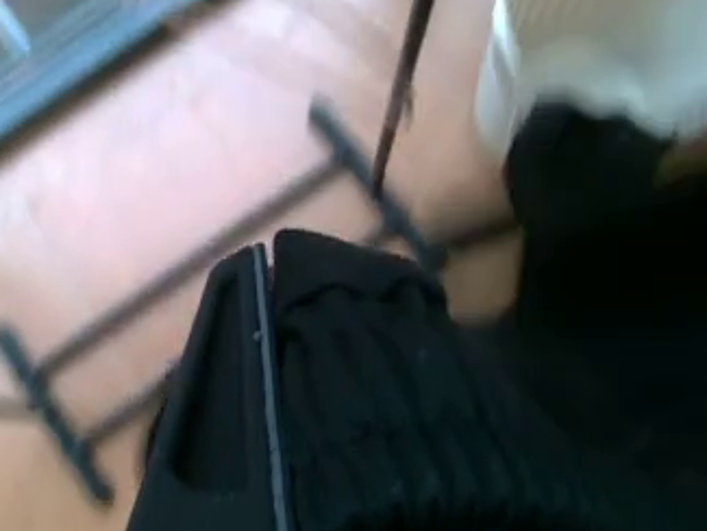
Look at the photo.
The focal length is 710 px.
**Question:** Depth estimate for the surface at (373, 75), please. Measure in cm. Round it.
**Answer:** About 135 cm.

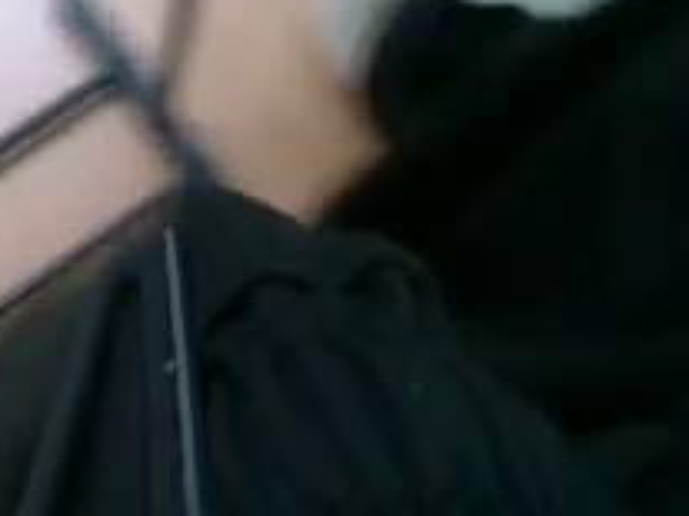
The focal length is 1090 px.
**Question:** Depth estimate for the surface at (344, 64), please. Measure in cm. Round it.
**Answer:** About 128 cm.

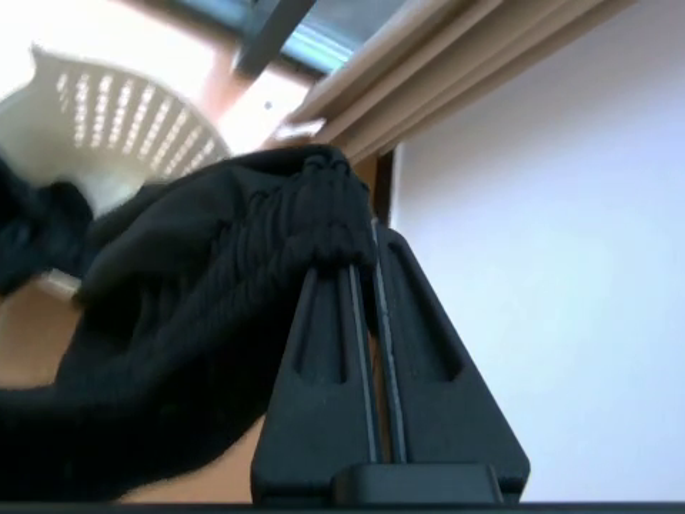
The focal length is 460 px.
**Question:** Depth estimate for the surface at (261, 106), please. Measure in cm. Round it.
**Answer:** About 112 cm.

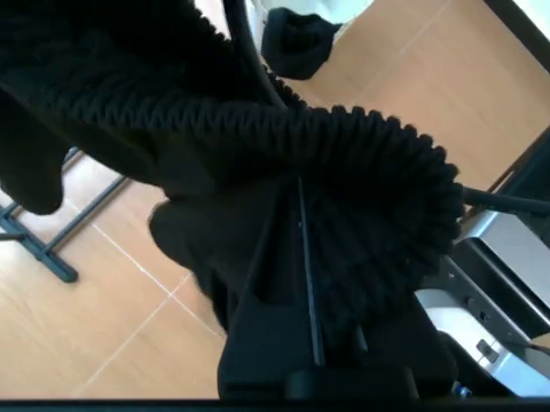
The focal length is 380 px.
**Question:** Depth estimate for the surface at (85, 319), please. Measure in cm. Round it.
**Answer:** About 113 cm.

